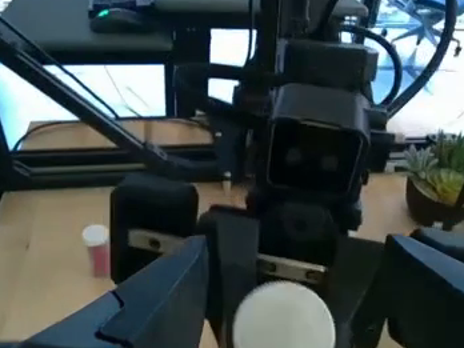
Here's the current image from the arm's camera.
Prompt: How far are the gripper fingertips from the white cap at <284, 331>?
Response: I estimate 0.8 in.

